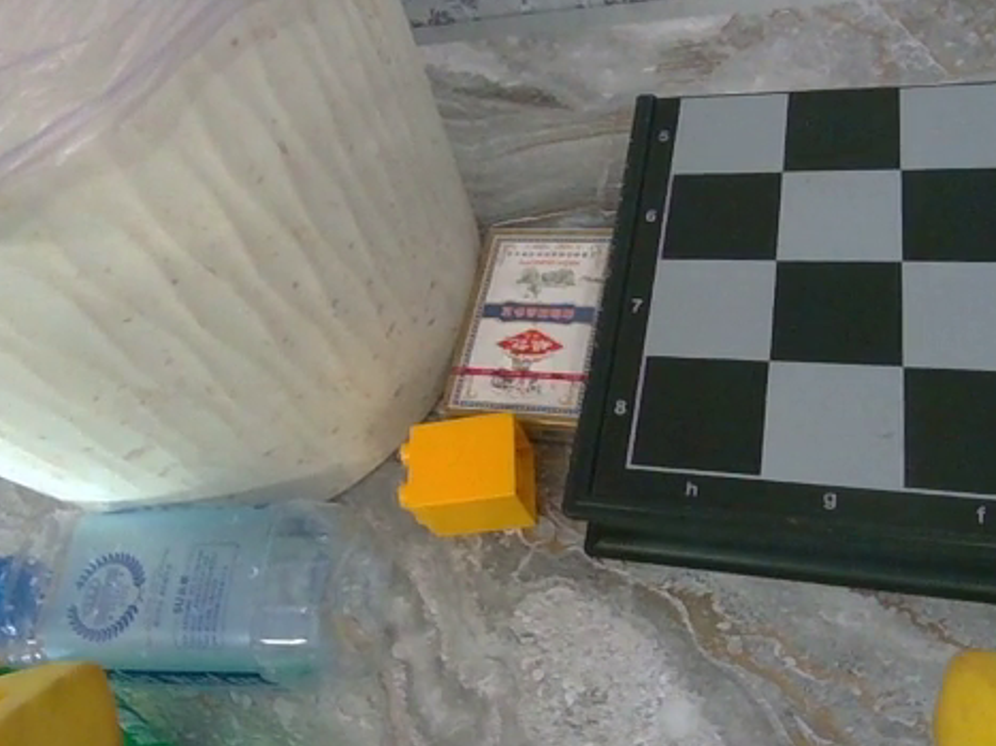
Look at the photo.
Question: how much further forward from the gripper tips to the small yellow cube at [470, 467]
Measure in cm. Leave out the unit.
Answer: 17.6

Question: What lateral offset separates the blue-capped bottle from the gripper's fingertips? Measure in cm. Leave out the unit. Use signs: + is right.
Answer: -10.4

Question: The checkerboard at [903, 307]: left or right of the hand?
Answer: right

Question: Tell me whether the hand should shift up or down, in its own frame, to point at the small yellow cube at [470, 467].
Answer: down

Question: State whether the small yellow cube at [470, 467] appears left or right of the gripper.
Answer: left

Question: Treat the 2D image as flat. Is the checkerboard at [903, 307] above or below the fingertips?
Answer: above

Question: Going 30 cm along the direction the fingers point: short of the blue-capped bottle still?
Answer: no

